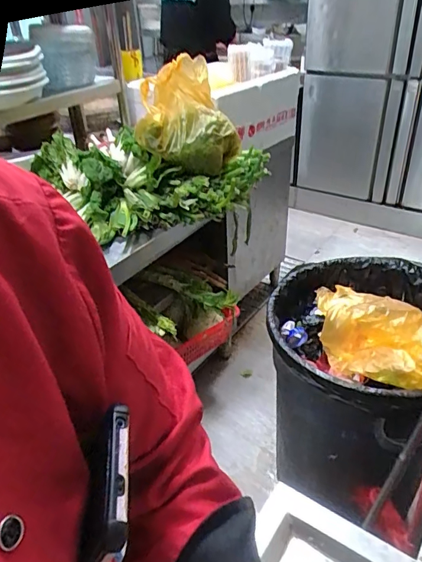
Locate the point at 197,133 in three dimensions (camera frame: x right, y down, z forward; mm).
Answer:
(-39, -418, 1268)

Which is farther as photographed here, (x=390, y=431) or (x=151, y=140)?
(x=151, y=140)

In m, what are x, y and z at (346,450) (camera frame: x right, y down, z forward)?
(0.292, 0.368, 0.968)

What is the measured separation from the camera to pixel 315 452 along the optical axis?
1.04 meters

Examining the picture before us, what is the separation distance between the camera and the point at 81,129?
69.63 inches

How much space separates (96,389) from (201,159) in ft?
3.62

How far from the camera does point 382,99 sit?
2545 mm

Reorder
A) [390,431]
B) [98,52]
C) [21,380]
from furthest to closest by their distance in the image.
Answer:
[98,52] > [390,431] > [21,380]

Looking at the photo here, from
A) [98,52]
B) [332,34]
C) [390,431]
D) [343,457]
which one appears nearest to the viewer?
[390,431]

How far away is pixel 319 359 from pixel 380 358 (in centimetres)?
18.2

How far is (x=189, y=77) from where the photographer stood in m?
1.27

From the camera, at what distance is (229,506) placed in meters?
0.35

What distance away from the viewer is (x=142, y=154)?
1.30 meters

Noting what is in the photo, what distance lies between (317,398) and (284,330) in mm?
207

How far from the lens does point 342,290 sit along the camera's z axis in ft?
3.75

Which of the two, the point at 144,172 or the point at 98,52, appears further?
the point at 98,52

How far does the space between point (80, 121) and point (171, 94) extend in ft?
2.13

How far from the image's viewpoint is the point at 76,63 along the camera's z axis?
1478mm

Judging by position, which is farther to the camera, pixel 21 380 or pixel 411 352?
pixel 411 352

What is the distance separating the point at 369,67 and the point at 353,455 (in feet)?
6.68

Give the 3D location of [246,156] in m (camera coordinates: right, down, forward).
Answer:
(0.108, -0.384, 1.374)

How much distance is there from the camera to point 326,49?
2.41m

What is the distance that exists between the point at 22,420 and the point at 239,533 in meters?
0.21
